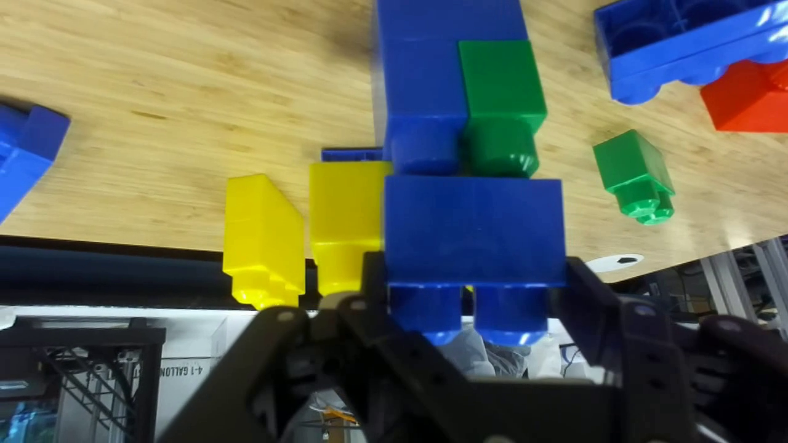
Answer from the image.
Which side edge of the image is the solid blue block at [510, 315] not nearer to than the yellow brick at [263, 220], right or left? Answer in JSON.
=> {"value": "left"}
Numbering the items starting from the image's left edge, which gets number 1, the yellow brick at [263, 220] or the solid blue block at [510, 315]? Answer in JSON.
=> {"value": "the yellow brick"}
Which of the yellow brick at [263, 220] or the solid blue block at [510, 315] could a straight wire from the camera reach using the shorter length? Answer in JSON.
=> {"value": "the solid blue block"}
